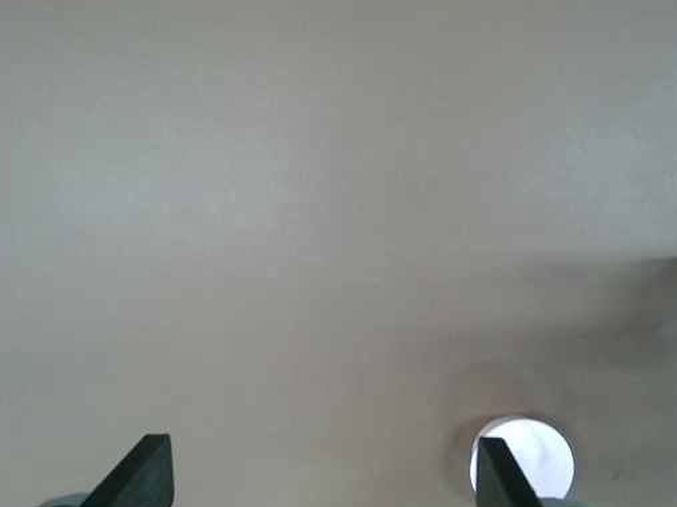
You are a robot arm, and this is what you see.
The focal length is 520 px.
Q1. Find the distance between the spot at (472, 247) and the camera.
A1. 60.2 centimetres

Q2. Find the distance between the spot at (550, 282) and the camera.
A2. 60.1 centimetres

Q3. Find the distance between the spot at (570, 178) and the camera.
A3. 59.2 centimetres

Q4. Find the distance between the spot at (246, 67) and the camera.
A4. 60.2 centimetres

